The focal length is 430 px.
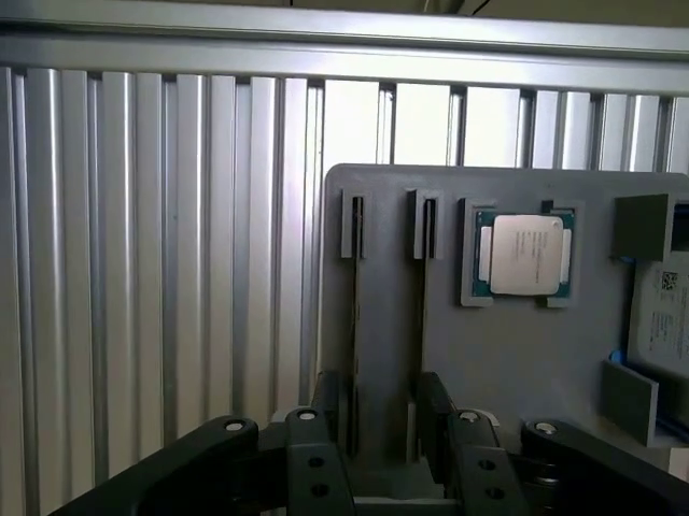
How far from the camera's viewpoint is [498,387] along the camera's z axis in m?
0.240

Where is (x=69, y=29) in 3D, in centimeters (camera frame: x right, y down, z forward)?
(-15.0, -12.8, 23.0)

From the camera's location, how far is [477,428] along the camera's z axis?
0.101m

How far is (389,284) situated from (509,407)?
0.100 m

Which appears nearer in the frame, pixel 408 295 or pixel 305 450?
pixel 305 450

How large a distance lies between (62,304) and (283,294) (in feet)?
0.415

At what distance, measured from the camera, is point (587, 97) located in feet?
0.783

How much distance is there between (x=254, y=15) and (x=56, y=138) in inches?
5.09

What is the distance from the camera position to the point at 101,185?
0.777 ft

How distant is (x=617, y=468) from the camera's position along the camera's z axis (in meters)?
0.082

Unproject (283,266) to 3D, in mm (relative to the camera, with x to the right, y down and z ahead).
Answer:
(-34, 2, 242)

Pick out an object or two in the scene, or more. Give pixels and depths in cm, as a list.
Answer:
- CPU (524, 253): 22.1 cm
- grey parts holder (484, 356): 23.8 cm
- ram (354, 324): 23.4 cm

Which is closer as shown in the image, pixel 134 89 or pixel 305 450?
pixel 305 450

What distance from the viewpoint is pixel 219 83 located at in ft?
0.766

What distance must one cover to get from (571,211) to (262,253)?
6.67 inches

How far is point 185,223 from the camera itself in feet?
0.783

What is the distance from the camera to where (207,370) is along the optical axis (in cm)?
24.5

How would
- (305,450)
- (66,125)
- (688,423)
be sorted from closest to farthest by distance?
1. (305,450)
2. (688,423)
3. (66,125)
